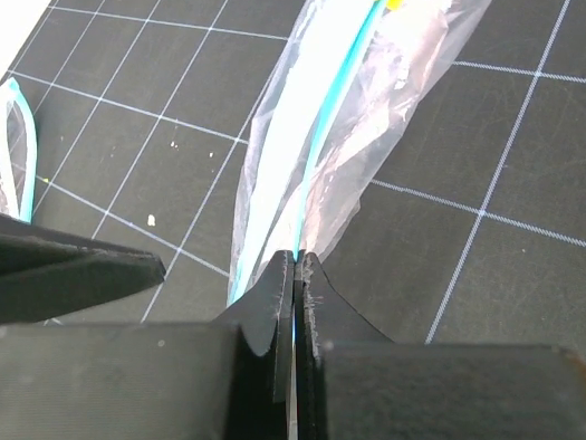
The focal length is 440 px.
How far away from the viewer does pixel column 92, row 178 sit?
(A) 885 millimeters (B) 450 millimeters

(B) 450 millimeters

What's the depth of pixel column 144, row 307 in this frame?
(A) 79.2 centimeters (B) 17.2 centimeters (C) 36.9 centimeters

(C) 36.9 centimeters

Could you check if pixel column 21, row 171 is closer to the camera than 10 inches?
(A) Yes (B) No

(B) No

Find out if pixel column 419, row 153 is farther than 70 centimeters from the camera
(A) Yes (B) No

(B) No

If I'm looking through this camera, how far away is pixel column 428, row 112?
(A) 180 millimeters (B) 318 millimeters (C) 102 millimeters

(B) 318 millimeters

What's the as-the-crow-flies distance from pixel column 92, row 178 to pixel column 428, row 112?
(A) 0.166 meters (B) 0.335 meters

(B) 0.335 meters

